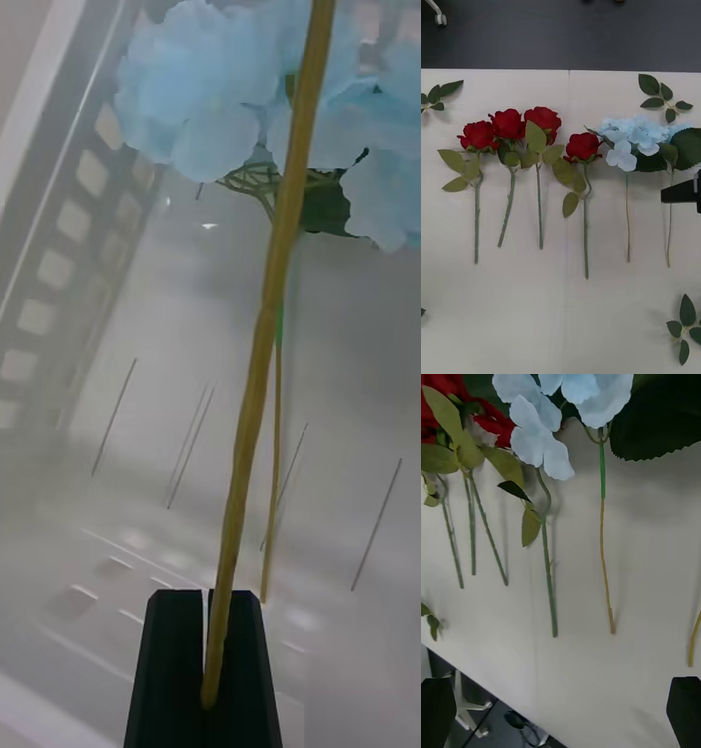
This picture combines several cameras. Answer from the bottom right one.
Which is at less depth: the blue flower stems at pixel 602,547 or the spot at 699,507?
Answer:
the spot at 699,507
What's the camera's distance to the spot at 657,729?
Answer:
~28.4 centimeters
Who's farther from the camera here, the spot at 593,595 or the spot at 641,433?
Answer:
the spot at 593,595
what depth is the spot at 562,647 at
Answer:
~34.7 centimeters
